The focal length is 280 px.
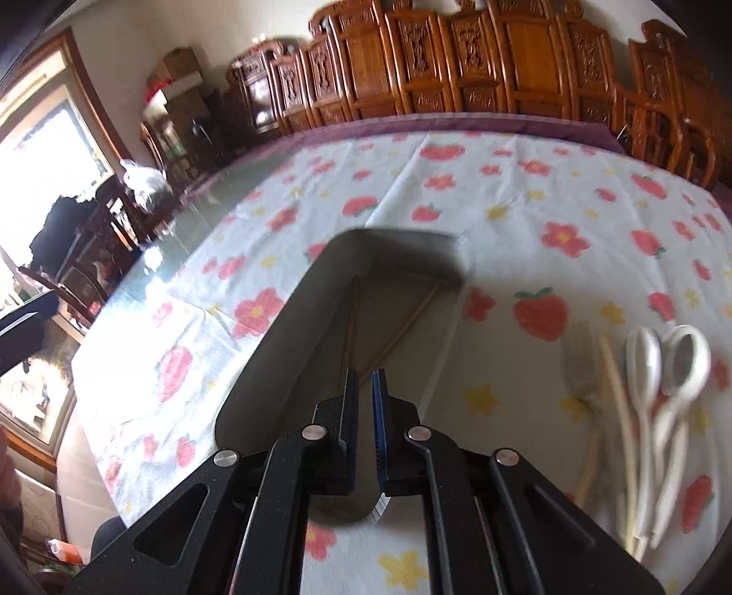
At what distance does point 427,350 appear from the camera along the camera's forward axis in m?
0.210

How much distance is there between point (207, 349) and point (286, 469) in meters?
0.271

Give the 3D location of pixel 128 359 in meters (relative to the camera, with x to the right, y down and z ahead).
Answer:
(-0.380, 0.082, 0.331)

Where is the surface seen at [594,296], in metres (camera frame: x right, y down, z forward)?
(0.204, -0.011, 0.187)

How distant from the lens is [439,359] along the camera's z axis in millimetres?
198

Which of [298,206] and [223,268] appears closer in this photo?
[223,268]

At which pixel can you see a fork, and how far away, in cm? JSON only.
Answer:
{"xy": [581, 362], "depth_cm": 16.2}

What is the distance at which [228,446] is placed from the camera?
0.157 metres

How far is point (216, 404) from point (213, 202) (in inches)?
22.95

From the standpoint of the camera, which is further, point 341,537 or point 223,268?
point 223,268

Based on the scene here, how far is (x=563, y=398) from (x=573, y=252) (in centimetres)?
15.3

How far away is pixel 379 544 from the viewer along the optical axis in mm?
132

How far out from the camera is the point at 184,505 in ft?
0.154

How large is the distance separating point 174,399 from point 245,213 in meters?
0.364

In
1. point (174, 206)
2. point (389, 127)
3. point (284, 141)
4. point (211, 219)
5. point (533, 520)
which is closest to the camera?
point (533, 520)

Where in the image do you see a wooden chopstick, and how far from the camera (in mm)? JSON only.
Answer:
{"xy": [403, 332], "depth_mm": 224}

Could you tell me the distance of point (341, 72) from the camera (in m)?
0.967

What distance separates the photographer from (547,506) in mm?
46

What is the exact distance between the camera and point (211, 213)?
1.850 feet
